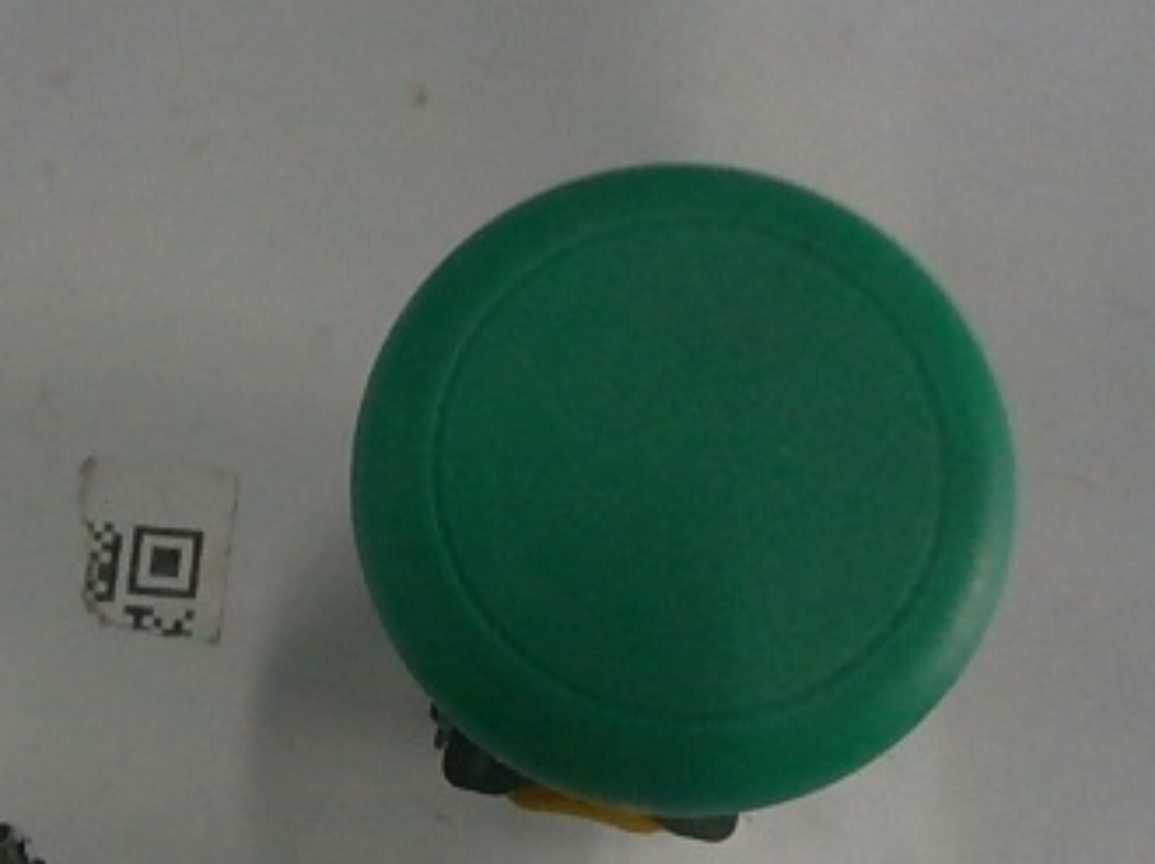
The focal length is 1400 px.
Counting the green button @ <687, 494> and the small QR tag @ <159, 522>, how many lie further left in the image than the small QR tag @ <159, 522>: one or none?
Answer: none
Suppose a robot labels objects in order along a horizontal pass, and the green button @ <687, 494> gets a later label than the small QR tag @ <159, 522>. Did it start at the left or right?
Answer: left
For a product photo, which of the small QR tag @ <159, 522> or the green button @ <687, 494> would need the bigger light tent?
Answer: the green button
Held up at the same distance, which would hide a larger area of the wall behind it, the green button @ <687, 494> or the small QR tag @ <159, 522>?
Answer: the green button
